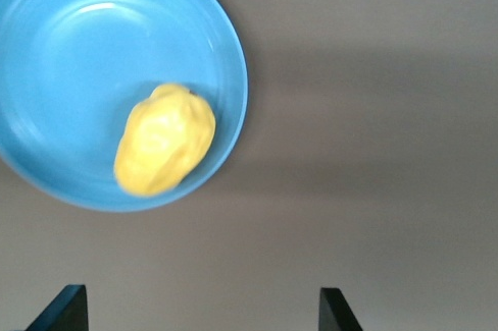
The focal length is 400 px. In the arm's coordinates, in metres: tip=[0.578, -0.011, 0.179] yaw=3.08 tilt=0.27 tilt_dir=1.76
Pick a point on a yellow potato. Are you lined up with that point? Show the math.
Yellow potato: at (164, 139)
Where the gripper would land: (203, 161)
Offset right in the image ≈ -0.026 m
Offset up in the image ≈ 0.024 m
Image right, in the arm's axes = (cos(yaw), sin(yaw)) = (cos(3.08), sin(3.08)) = (-0.998, 0.062)
Image up, in the arm's axes = (-sin(yaw), cos(yaw)) = (-0.062, -0.998)
Move = offset right × image right + offset up × image up = -0.026 × (-0.998, 0.062) + 0.024 × (-0.062, -0.998) = (0.024, -0.026) m
New position = tip + move = (0.578, -0.011) + (0.024, -0.026) = (0.602, -0.037) m
Distance to move = √(0.024² + (-0.026)²) = 0.035 m
Lined up (within 0.02 m)? 0.035 ≥ 0.02, so no
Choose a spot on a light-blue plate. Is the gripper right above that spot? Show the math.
Light-blue plate: at (58, 59)
Where the gripper would land: (203, 161)
Offset right in the image ≈ -0.105 m
Offset up in the image ≈ 0.075 m
Image right, in the arm's axes = (cos(yaw), sin(yaw)) = (cos(3.08), sin(3.08)) = (-0.998, 0.062)
Image up, in the arm's axes = (-sin(yaw), cos(yaw)) = (-0.062, -0.998)
Move = offset right × image right + offset up × image up = -0.105 × (-0.998, 0.062) + 0.075 × (-0.062, -0.998) = (0.100, -0.081) m
New position = tip + move = (0.578, -0.011) + (0.100, -0.081) = (0.678, -0.092) m
Distance to move = √(0.100² + (-0.081)²) = 0.129 m
Lined up (within 0.02 m)? 0.129 ≥ 0.02, so no
